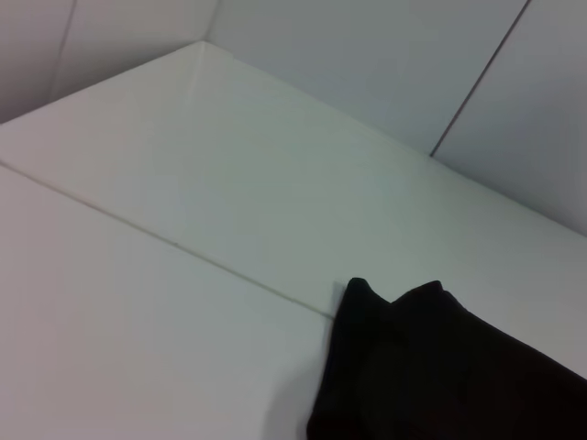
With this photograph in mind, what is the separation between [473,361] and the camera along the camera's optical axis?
1.178 ft

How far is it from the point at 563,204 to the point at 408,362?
26.46 inches

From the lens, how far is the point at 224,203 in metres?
0.407

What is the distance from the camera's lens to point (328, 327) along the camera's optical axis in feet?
1.086

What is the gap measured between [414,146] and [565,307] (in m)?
0.382

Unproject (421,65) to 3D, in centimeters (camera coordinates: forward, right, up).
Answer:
(82.5, 19.7, 23.3)

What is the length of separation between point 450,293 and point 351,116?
491 millimetres

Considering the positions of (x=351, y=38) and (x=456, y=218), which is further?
(x=351, y=38)

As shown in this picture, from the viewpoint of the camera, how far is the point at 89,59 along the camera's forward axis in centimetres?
54.7

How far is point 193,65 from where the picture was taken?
2.273ft

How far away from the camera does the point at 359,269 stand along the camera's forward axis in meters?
0.416

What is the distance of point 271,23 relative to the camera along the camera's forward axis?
2.704 ft

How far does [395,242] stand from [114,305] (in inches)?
11.64

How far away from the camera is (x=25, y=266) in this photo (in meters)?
0.257

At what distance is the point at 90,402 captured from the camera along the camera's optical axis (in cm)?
21.1

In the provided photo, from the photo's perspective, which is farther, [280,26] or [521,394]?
[280,26]

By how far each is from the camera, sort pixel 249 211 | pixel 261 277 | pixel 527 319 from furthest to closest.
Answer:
1. pixel 527 319
2. pixel 249 211
3. pixel 261 277

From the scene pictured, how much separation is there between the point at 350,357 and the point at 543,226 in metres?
0.610

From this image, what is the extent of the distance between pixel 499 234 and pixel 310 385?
1.548 ft

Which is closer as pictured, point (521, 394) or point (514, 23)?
point (521, 394)

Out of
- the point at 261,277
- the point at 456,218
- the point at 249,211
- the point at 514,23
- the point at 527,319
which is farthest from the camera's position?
the point at 514,23

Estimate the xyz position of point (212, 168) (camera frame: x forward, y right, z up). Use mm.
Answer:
(450, -61, 45)

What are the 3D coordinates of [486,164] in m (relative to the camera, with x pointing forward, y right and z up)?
(0.870, 0.308, 0.092)
